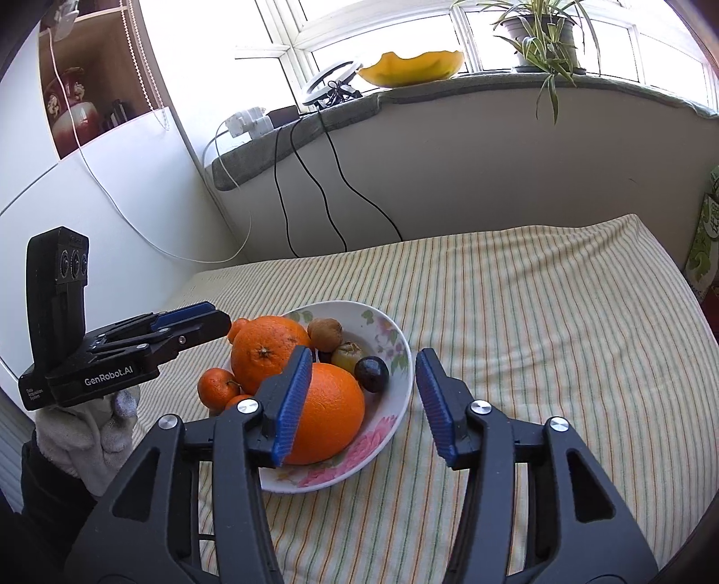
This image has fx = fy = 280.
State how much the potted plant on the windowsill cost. Can't tell from the photo.
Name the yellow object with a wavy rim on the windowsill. It is a yellow bowl.
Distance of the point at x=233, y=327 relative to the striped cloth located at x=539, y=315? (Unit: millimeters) 280 mm
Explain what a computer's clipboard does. It temporarily holds copied or cut data so that it can be pasted elsewhere.
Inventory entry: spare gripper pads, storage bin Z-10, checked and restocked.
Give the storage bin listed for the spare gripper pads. The spare gripper pads are in storage bin Z-10.
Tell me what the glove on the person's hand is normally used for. Covering and protecting the hand.
